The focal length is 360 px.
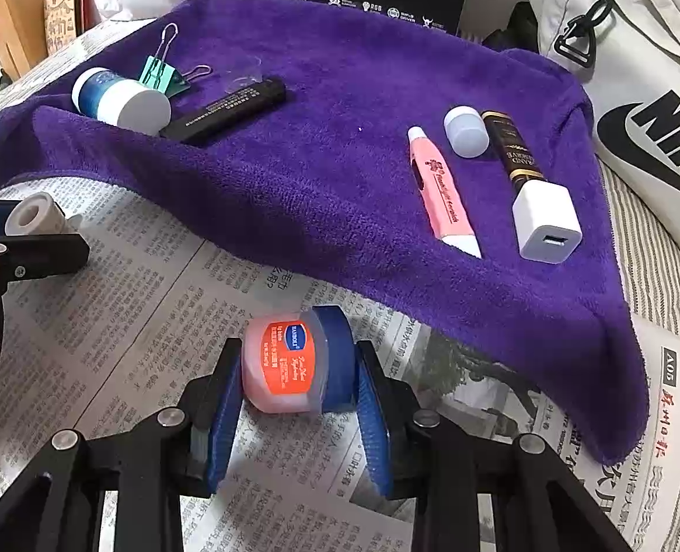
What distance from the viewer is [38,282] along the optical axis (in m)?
0.127

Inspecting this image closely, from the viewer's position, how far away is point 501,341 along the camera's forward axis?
0.123 metres

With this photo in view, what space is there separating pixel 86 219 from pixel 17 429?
4.36 inches

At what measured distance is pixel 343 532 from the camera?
0.318 ft

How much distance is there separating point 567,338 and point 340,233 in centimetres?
8.9

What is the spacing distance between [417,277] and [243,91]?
0.149 metres

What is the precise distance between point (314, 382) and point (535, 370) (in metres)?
0.086

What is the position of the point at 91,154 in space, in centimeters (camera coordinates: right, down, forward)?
(-12.5, -6.1, 14.2)

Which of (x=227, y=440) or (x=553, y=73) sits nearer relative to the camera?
(x=227, y=440)

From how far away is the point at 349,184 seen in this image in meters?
0.167

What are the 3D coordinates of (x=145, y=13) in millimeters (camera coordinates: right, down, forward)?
(-216, -304, 286)

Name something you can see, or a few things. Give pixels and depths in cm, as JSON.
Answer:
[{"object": "blue lid", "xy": [338, 360], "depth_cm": 10.7}]

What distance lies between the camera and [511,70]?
8.35 inches

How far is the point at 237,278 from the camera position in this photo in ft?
0.466

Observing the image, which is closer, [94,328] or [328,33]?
[94,328]

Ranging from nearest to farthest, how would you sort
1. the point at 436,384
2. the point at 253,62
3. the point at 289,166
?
the point at 436,384 < the point at 289,166 < the point at 253,62

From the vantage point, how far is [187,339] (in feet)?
0.413

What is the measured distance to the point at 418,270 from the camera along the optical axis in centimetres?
11.6
